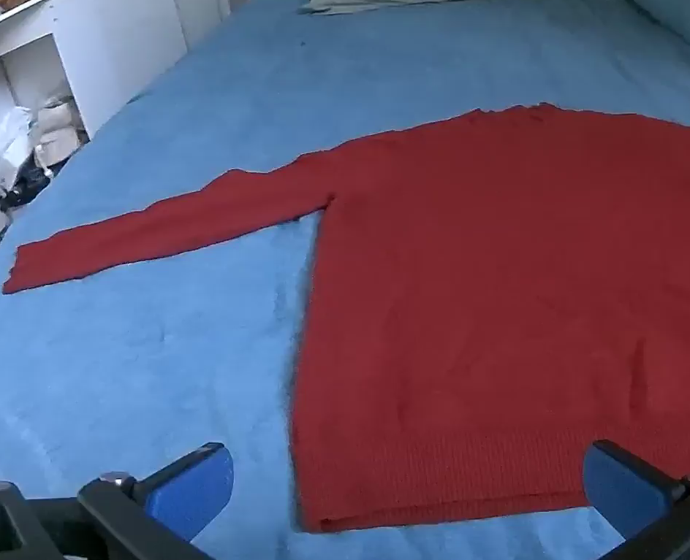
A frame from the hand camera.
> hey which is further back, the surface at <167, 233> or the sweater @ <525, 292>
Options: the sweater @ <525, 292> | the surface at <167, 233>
the surface at <167, 233>
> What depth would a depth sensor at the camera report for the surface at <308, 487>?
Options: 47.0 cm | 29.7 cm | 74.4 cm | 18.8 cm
29.7 cm
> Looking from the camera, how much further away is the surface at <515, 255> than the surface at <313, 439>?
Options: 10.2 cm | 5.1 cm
10.2 cm
